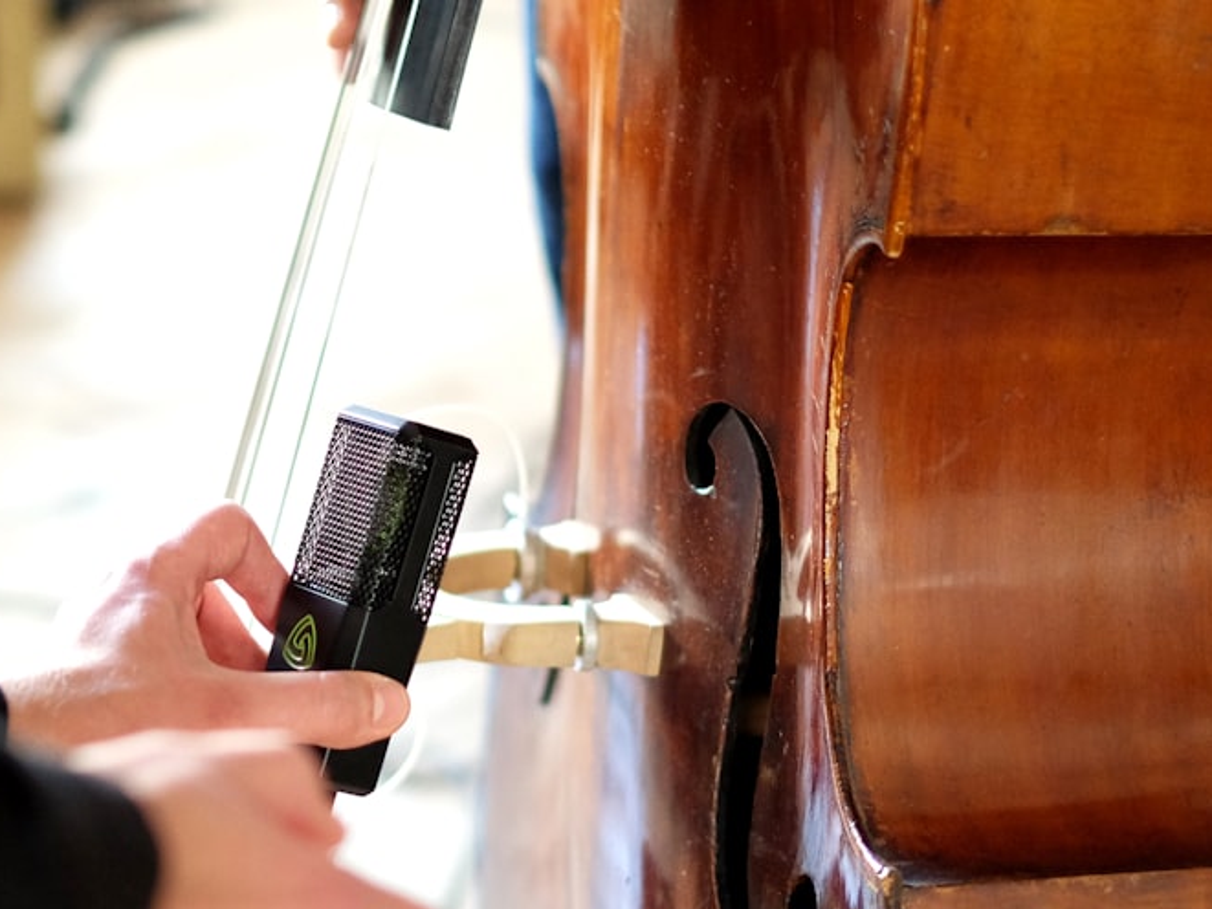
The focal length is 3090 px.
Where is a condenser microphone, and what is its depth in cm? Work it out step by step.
Location: (371, 561)
Endpoints: (327, 777), (404, 422)
Size in the image = √((404 - 327)² + (777 - 422)²) = 363 px
Physical size ≈ 12.8 cm
Distance from the camera = focal length × physical size / size in the image = 3090 × 12.8 / 363 = 109.0 cm
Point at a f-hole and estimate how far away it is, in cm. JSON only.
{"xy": [750, 711], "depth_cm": 114.8}
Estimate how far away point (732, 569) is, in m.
1.153
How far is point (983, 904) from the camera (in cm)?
102.0
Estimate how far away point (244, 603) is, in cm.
114.3
